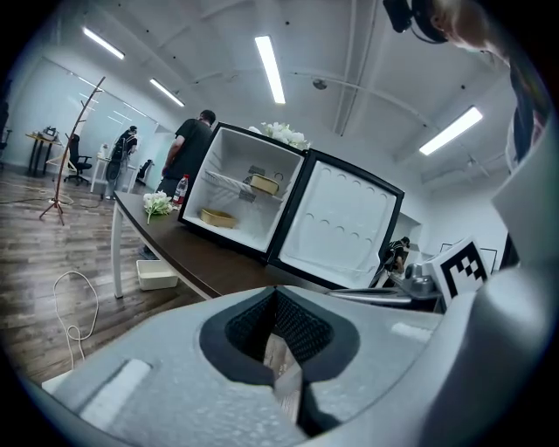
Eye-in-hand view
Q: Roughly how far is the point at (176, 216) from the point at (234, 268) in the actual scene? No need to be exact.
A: 0.48 meters
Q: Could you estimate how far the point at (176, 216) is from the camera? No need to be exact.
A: 0.60 meters
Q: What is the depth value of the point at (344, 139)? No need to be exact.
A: 2.69 meters
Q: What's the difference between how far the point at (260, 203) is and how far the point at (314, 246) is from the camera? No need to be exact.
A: 0.26 meters
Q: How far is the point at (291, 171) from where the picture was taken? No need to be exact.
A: 0.66 meters
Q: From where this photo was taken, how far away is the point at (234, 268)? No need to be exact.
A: 0.40 meters
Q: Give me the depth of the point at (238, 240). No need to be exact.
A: 0.52 meters
